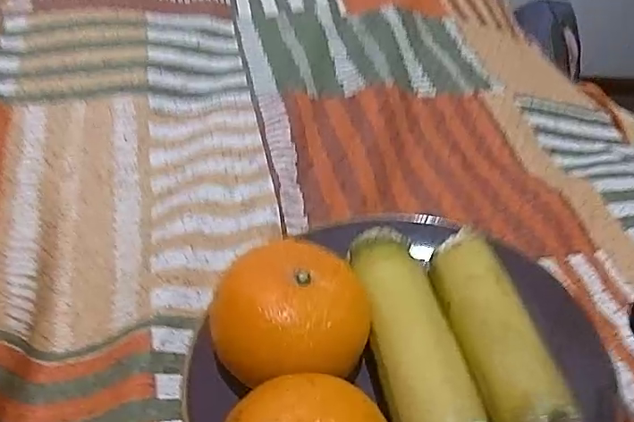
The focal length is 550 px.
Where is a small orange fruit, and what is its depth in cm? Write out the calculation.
Position in the image: (290, 307)
Edge pixels: (207, 319), (367, 302)
Size in the image = √((367 − 207)² + (319 − 302)²) = 161 px
Real size ≈ 6.5 cm
Distance from the camera = focal length × real size / size in the image = 550 × 6.5 / 161 = 22.2 cm
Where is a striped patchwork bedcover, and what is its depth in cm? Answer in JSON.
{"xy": [31, 214], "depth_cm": 28.5}
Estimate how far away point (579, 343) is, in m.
0.240
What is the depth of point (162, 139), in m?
0.349
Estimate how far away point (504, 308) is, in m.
0.229
